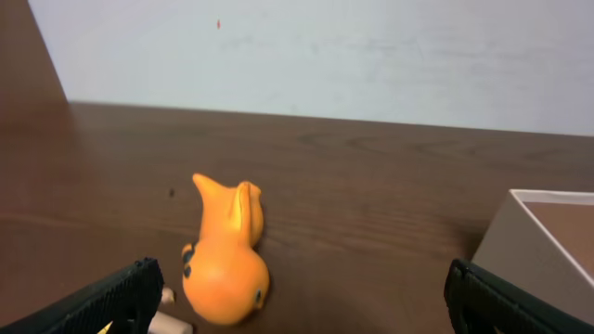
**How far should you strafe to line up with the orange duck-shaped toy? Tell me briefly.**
About 5.2 centimetres to the left.

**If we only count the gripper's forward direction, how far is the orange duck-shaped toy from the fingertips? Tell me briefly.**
Close to 8.9 centimetres.

